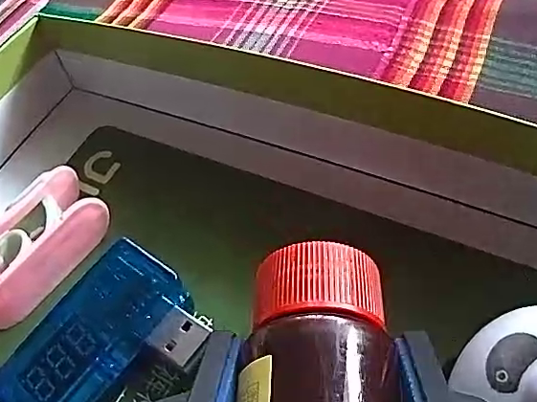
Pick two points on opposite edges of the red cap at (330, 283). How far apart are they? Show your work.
Actual span ≈ 2.5 cm
Endpoints: (255, 283), (380, 284)
Apparent span = √((380 − 255)² + (284 − 283)²) = 125 px
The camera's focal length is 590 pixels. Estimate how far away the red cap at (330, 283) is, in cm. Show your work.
Distance = focal length × actual span ÷ apparent span = 590 × 2.5 ÷ 125 = 11.8 cm
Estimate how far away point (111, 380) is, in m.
0.13
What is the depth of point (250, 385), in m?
0.10
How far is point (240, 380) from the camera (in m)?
0.11
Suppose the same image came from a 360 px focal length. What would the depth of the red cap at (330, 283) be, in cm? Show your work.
Distance = focal length × actual span ÷ apparent span = 360 × 2.5 ÷ 125 = 7.2 cm
